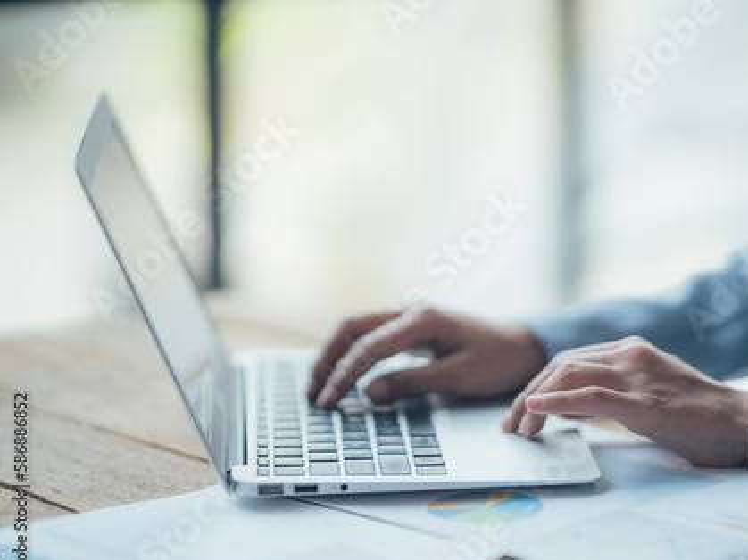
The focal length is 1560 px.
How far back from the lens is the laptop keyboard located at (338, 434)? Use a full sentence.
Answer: From where the picture was taken, the laptop keyboard located at (338, 434) is about 36 in away.
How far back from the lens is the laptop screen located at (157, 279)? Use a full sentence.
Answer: From where the picture was taken, the laptop screen located at (157, 279) is about 37 in away.
